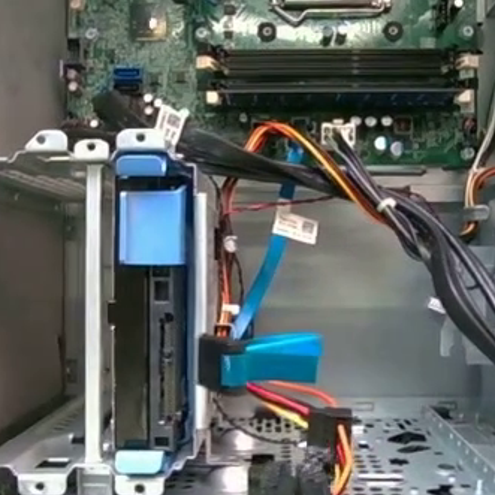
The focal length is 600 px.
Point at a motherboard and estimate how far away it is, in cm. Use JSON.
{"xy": [313, 9], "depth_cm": 34.9}
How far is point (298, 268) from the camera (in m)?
0.369
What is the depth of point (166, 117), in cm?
27.8
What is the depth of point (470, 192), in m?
0.328
